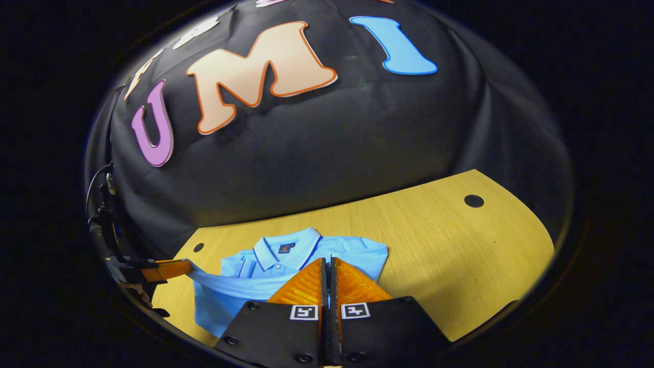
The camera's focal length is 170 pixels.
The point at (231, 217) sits 45.8 centimetres from the camera.
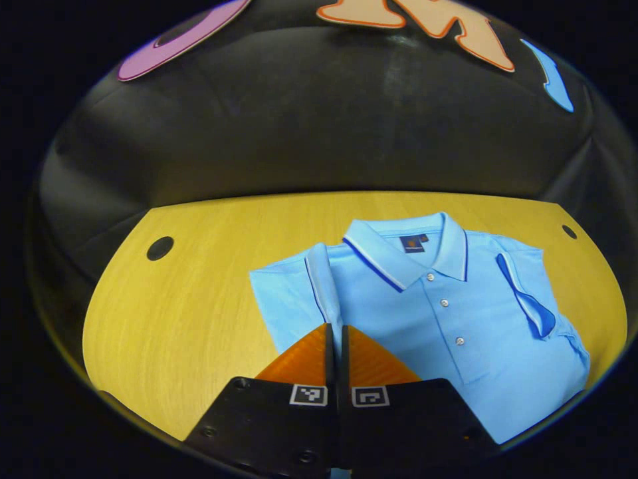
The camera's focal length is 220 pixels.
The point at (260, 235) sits 25.6 centimetres from the camera.
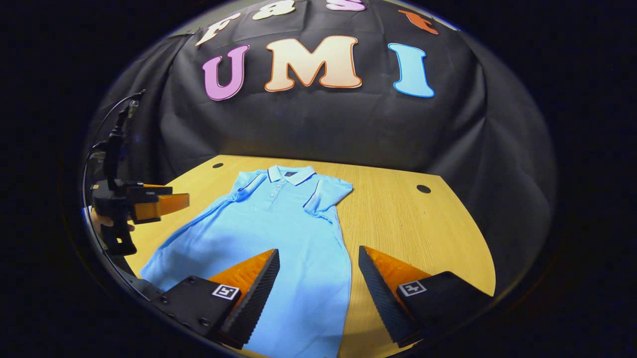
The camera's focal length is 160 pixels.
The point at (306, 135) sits 58.3 centimetres from the camera.
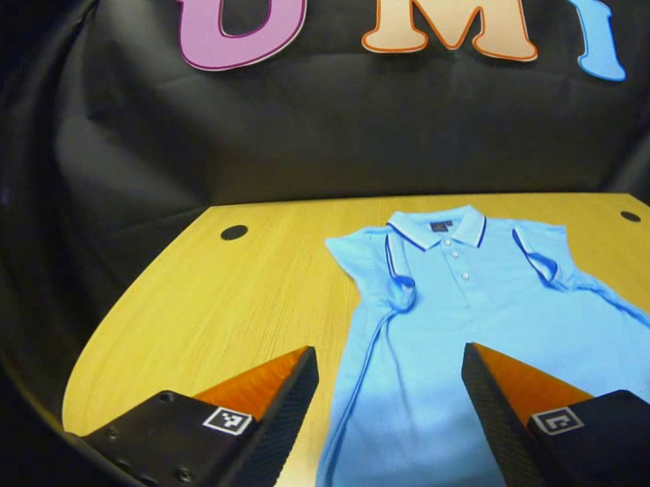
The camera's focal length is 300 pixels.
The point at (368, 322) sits 27.2 centimetres from the camera.
